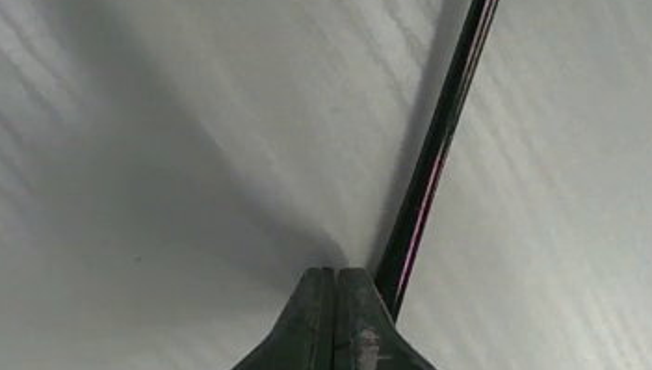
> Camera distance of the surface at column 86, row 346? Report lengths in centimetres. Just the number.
14.5
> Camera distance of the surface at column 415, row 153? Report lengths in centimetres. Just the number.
14.5
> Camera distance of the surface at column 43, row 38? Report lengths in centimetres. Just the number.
12.4
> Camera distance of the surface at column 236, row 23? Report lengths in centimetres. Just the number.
13.0
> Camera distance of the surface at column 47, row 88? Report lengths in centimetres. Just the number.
12.7
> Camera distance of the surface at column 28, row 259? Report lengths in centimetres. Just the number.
13.7
